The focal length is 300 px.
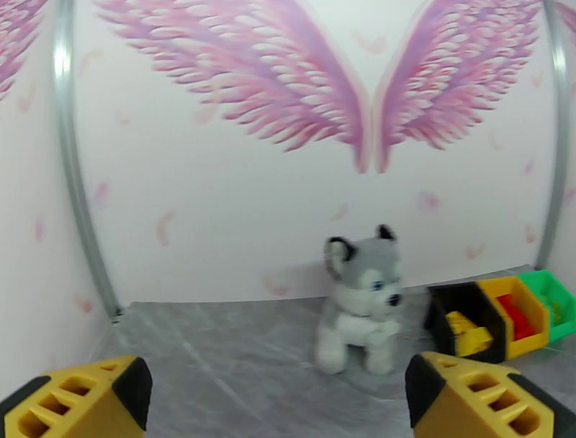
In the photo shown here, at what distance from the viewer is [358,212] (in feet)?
1.909

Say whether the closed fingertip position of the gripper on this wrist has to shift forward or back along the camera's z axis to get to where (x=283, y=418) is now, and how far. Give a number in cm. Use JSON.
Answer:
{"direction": "forward", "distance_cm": 27.7}

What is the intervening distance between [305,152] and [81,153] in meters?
0.470

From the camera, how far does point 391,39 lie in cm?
45.6

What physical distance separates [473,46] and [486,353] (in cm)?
60.2

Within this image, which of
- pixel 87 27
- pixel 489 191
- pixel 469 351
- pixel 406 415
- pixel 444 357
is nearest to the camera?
pixel 444 357

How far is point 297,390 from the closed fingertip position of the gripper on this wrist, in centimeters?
38.7

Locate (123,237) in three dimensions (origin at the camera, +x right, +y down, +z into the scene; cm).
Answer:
(-34.0, 2.5, 59.4)

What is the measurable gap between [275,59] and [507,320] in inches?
24.00

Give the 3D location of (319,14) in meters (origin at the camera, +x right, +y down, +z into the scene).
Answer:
(0.072, -0.383, 0.442)

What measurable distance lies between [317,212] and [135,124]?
39.7cm

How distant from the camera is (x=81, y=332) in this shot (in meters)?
0.512

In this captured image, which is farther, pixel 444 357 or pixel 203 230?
pixel 203 230

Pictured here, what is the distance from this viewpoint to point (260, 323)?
57.8 centimetres

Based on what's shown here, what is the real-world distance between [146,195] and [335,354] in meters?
0.458

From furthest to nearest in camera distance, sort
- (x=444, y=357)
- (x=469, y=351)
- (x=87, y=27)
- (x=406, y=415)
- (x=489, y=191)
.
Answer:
(x=489, y=191) → (x=87, y=27) → (x=469, y=351) → (x=406, y=415) → (x=444, y=357)

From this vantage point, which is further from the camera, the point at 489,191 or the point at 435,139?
the point at 489,191

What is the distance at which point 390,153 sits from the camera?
0.541 m

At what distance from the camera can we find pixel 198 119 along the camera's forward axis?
1.686 feet

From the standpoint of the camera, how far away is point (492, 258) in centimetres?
62.9

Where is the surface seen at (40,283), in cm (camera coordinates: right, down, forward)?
(-44.3, 10.6, 41.2)

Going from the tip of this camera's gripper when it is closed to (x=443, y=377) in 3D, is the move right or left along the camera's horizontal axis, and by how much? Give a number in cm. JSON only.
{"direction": "right", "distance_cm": 4.4}

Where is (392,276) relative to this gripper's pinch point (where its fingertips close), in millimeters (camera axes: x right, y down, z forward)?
(145, 18, 285)

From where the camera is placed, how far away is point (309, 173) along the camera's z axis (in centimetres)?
55.4

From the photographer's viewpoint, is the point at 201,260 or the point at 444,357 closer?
the point at 444,357

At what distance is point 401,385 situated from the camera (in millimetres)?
397

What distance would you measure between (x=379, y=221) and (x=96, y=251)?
619 mm
